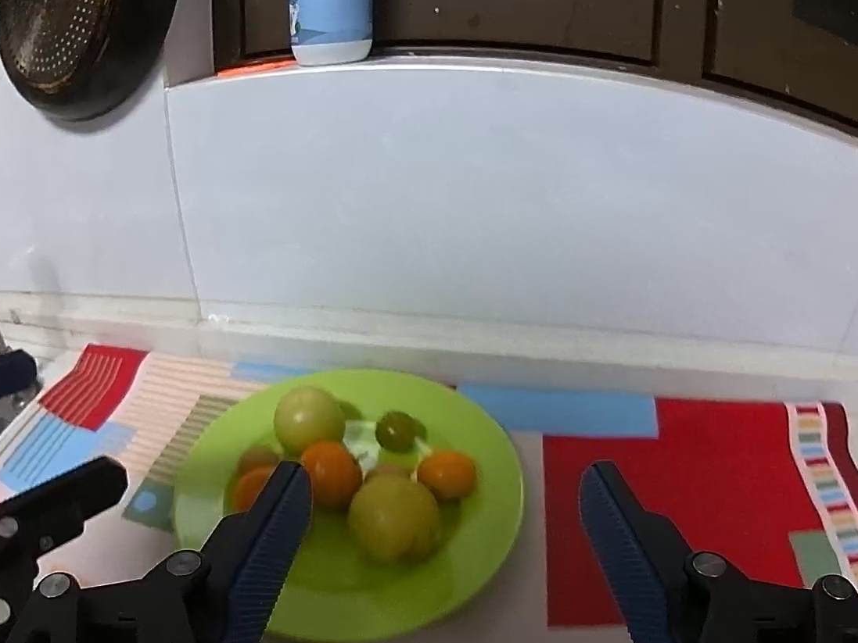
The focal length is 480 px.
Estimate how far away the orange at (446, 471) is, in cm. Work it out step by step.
Actual span ≈ 3.3 cm
Opposite edges: (428, 455), (469, 492)
Span in pixels = √((469 − 428)² + (492 − 455)²) = 55 px
Distance = focal length × actual span ÷ span in pixels = 480 × 3.3 ÷ 55 = 28.8 cm
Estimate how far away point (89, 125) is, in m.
0.301
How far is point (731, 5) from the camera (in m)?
0.263
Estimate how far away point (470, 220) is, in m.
0.325
